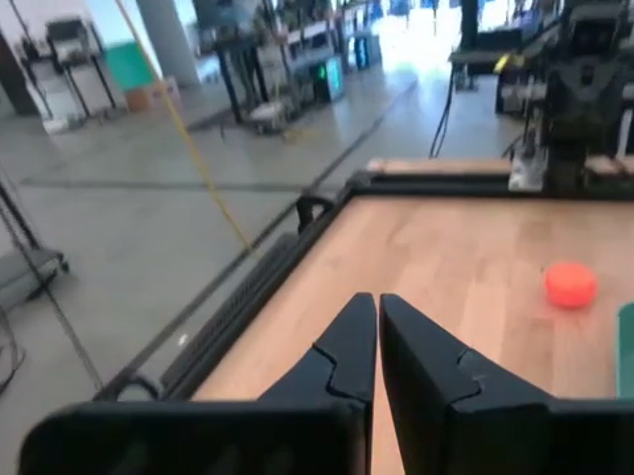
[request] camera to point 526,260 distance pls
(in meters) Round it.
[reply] 0.53 metres
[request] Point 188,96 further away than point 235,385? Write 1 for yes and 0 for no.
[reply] 1
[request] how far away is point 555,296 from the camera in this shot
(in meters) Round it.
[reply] 0.45 metres
